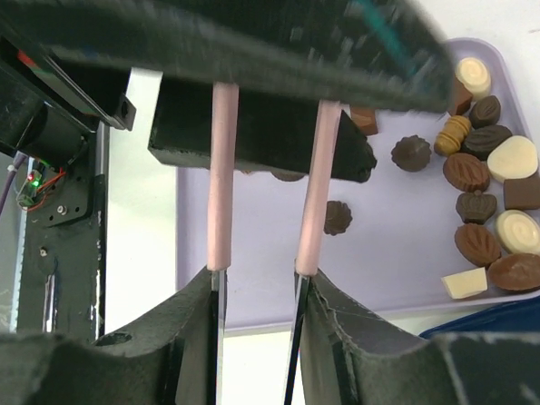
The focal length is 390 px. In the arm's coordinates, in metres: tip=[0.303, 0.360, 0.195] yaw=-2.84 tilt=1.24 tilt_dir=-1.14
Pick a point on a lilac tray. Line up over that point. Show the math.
Lilac tray: pixel (387, 261)
Going straight down, the gripper lands at: (259, 263)
Offset right in the picture ≈ 0.039 m
Offset up in the picture ≈ 0.037 m
Picture right, in the arm's axes = (cos(yaw), sin(yaw)) = (cos(-2.84), sin(-2.84)) = (-0.955, -0.297)
Picture up, in the arm's axes = (-sin(yaw), cos(yaw)) = (0.297, -0.955)
Move = offset right × picture right + offset up × picture up = 0.039 × (-0.955, -0.297) + 0.037 × (0.297, -0.955) = (-0.026, -0.047) m
Goal = tip + move = (0.303, 0.360) + (-0.026, -0.047) = (0.277, 0.313) m
Distance to move = √((-0.026)² + (-0.047)²) = 0.054 m
Lined up to begin with (within 0.02 m)? 0.054 ≥ 0.02, so no
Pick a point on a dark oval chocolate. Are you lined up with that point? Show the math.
Dark oval chocolate: pixel (486, 111)
Going straight down, the gripper lands at: (259, 263)
Offset right in the picture ≈ 0.124 m
Offset up in the picture ≈ 0.145 m
Picture right, in the arm's axes = (cos(yaw), sin(yaw)) = (cos(-2.84), sin(-2.84)) = (-0.955, -0.297)
Picture up, in the arm's axes = (-sin(yaw), cos(yaw)) = (0.297, -0.955)
Move = offset right × picture right + offset up × picture up = 0.124 × (-0.955, -0.297) + 0.145 × (0.297, -0.955) = (-0.075, -0.175) m
Goal = tip + move = (0.303, 0.360) + (-0.075, -0.175) = (0.228, 0.185) m
Distance to move = √((-0.075)² + (-0.175)²) = 0.190 m
Lined up (within 0.02 m)? 0.190 ≥ 0.02, so no
